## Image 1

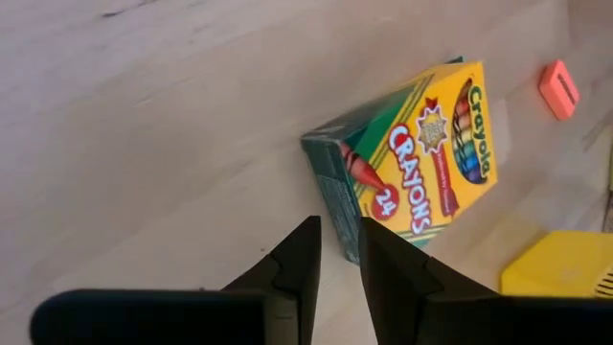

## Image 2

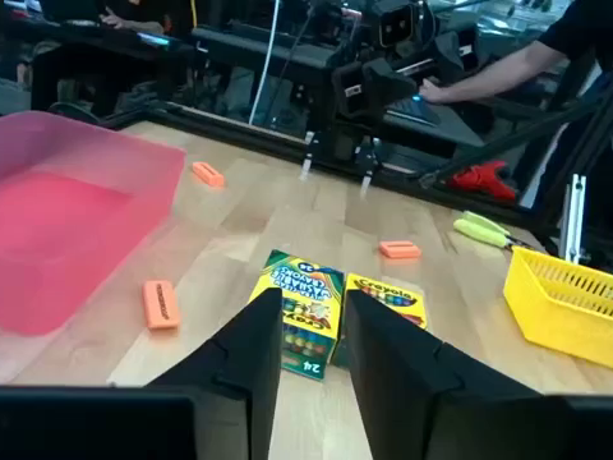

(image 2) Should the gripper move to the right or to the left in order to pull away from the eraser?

right

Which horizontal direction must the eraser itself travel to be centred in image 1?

left

